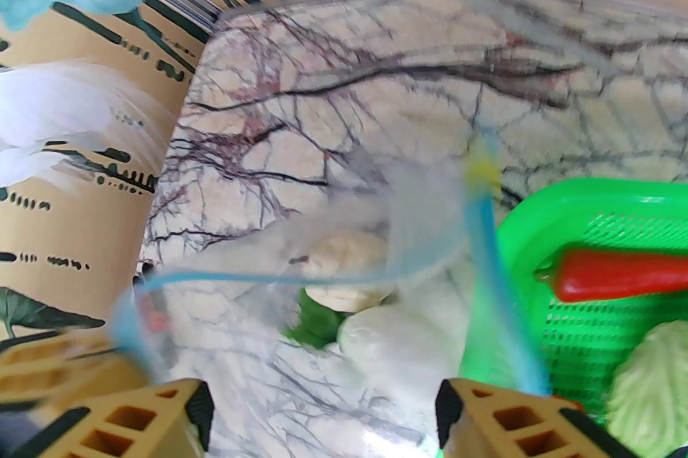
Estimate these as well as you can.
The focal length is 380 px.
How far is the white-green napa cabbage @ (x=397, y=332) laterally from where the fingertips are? 5.5cm to the right
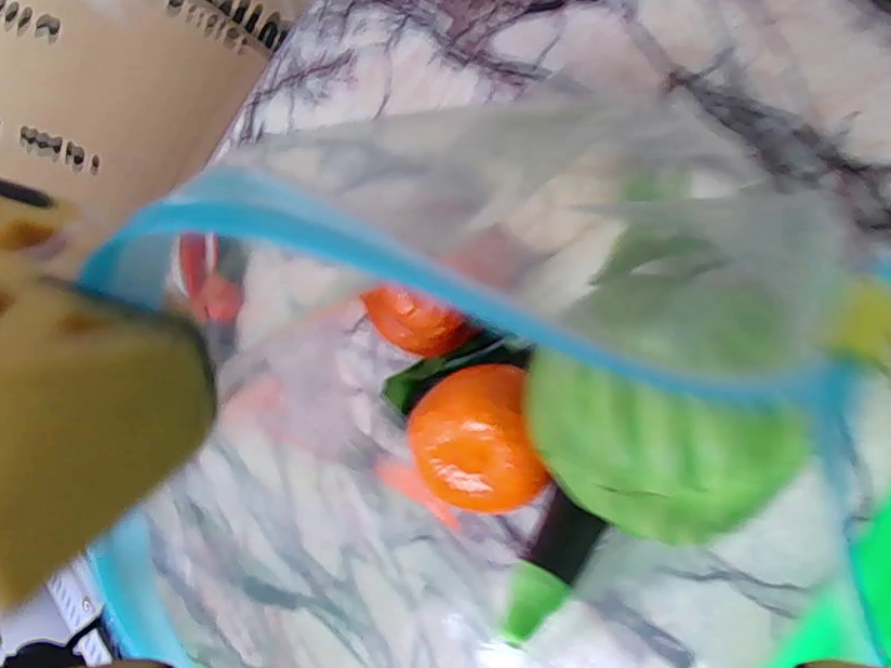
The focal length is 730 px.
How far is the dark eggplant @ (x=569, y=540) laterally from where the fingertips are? 2.6cm to the right
